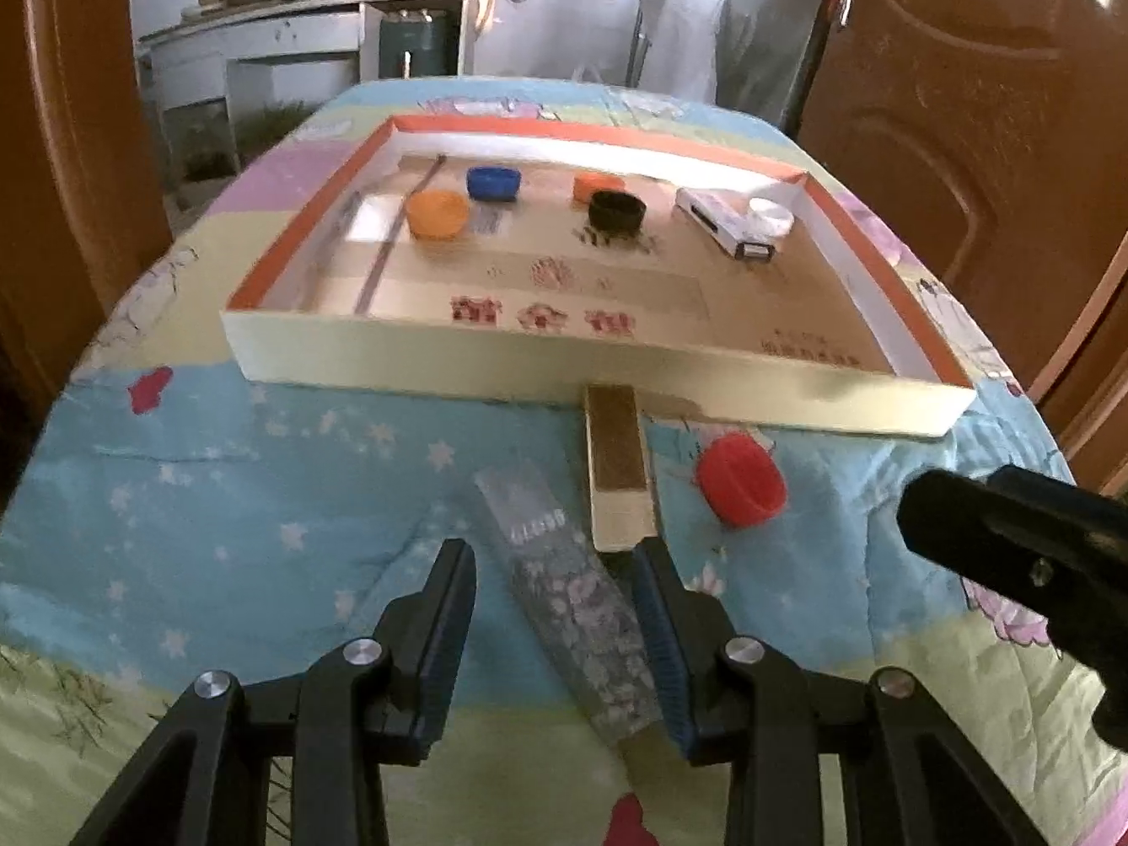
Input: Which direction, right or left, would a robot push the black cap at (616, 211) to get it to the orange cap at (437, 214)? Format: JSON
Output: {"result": "left"}
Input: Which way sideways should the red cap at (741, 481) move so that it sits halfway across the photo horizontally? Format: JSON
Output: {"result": "left"}
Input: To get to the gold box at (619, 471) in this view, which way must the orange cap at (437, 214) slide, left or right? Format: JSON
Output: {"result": "right"}
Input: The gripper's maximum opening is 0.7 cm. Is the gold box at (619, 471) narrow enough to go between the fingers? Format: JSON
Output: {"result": false}
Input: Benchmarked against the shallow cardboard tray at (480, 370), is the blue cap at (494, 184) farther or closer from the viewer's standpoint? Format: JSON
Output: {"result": "farther"}
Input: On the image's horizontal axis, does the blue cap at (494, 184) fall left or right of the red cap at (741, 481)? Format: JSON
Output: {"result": "left"}
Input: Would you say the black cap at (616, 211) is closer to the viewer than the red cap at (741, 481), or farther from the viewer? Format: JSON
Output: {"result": "farther"}
